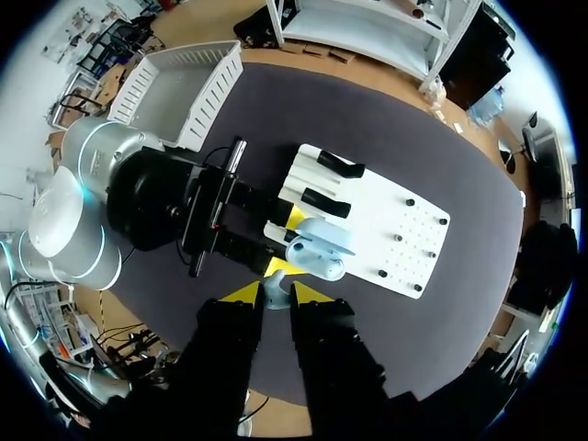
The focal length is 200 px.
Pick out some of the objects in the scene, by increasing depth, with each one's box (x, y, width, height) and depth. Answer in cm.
white pegboard: [265, 144, 185, 155], 25.9 cm
white plastic basket: [108, 40, 135, 112], 35.6 cm

